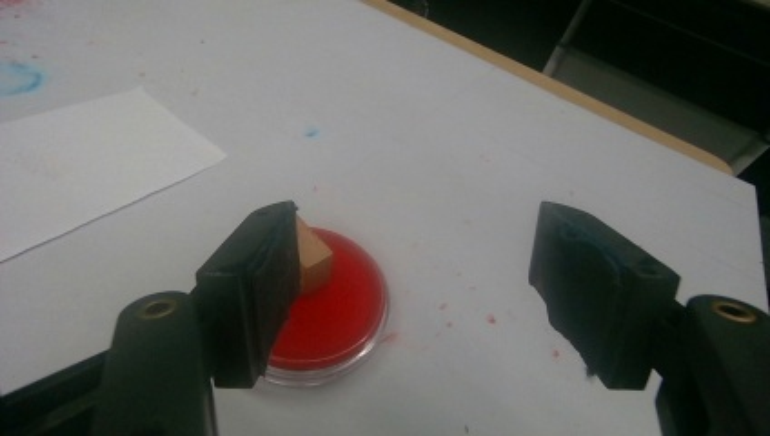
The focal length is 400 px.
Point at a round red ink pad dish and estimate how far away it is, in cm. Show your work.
Location: (338, 315)
Edges: (312, 384), (359, 246)
Size in the image = √((359 - 312)² + (384 - 246)²) = 146 px
Physical size ≈ 7.1 cm
Distance = focal length · physical size / size in the image = 400 · 7.1 / 146 = 19.5 cm
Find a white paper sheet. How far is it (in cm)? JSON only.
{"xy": [91, 155], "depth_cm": 23.2}
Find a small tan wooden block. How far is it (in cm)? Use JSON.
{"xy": [316, 255], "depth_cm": 17.5}
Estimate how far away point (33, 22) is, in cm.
31.7
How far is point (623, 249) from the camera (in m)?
0.07
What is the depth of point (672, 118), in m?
1.42
